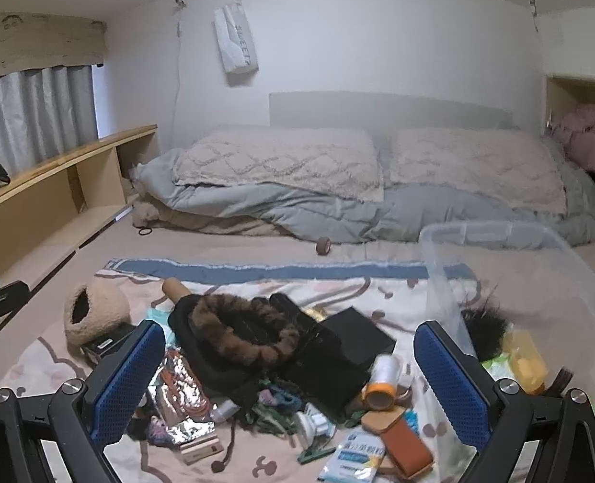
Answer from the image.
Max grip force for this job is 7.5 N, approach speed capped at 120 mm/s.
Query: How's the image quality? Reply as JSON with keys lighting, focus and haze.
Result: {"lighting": "dim, soft indoor light", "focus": "somewhat soft", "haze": "slightly washed out in the background"}
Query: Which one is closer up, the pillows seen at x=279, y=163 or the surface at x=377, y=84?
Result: The pillows seen at x=279, y=163
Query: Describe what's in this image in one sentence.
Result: A robot gripper faces a bedroom scene where a pile of mixed household items sits on a patterned blanket beside a clear plastic bin, with a bed against the back wall.
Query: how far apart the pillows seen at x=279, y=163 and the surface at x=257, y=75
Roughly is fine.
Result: 21in
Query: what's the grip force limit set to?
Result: 7.5 N max
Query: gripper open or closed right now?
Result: It's open, with the two blue-padded fingers spread wide apart.
